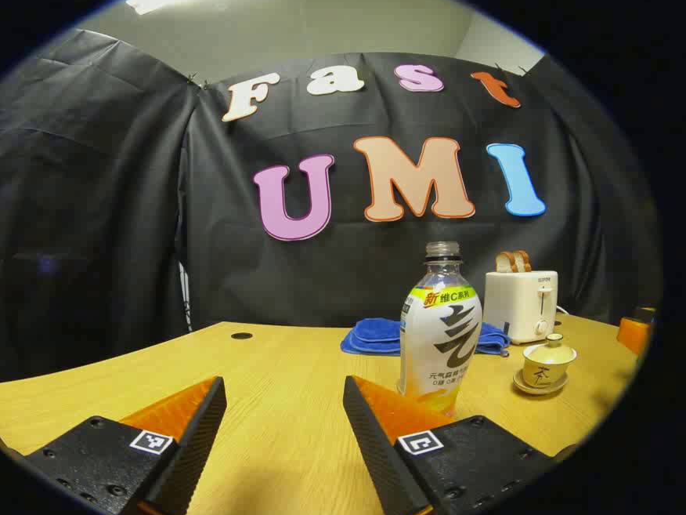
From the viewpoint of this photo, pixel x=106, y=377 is 0.240 meters away.
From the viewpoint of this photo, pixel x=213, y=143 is 0.905 meters away.
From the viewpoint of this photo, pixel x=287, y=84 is 0.923 meters away.
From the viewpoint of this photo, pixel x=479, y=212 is 0.783 meters away.
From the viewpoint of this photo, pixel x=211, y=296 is 0.836 meters away.
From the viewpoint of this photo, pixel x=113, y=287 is 0.551 meters away.
